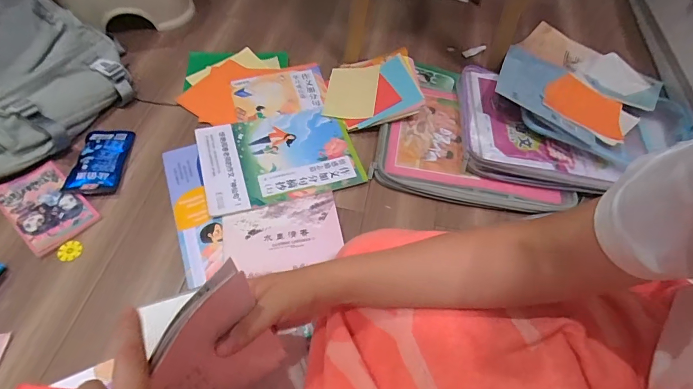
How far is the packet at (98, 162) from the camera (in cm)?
63.0
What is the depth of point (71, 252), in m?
0.550
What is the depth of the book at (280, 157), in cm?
65.2
